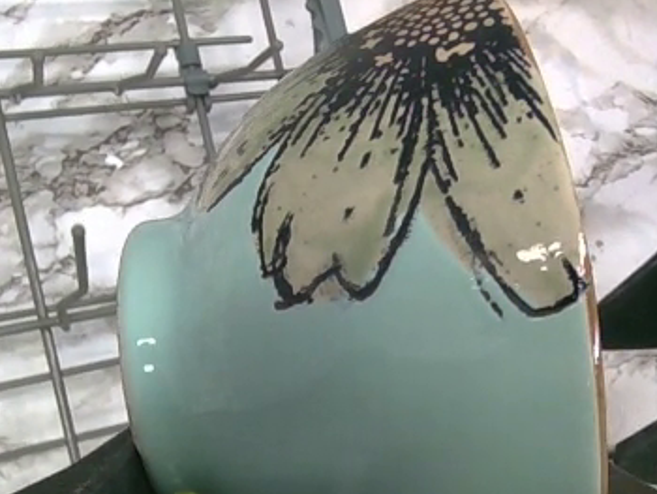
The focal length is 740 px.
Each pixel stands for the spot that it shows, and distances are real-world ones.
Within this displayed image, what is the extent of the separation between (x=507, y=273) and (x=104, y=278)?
1.043 ft

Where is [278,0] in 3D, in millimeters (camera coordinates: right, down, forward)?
(-27, -139, 441)

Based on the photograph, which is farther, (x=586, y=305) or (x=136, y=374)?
(x=136, y=374)

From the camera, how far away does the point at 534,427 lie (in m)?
0.085

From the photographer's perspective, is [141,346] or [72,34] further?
[72,34]

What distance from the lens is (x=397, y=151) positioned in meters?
0.094

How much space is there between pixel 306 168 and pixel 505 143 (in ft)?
0.091

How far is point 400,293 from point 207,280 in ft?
0.105

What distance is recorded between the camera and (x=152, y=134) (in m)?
0.399

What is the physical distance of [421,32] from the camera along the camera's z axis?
0.346 ft

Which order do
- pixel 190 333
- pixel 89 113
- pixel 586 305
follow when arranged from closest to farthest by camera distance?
pixel 586 305 < pixel 190 333 < pixel 89 113

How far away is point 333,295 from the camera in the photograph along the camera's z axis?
93 mm

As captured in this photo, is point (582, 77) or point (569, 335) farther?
point (582, 77)

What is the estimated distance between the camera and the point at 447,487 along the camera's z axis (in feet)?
0.289

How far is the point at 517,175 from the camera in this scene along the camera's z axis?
3.41 inches

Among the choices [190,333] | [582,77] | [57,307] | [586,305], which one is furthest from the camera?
[582,77]

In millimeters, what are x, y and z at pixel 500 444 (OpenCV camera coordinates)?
(21, 24, 86)

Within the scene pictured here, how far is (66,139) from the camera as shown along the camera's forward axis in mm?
385

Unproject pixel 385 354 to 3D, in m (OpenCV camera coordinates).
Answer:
(0.007, 0.013, 0.089)

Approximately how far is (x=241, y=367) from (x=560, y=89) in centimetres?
43.9

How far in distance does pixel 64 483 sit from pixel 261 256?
43mm

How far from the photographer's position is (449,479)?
88 mm

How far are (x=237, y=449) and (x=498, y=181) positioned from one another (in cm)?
5.1
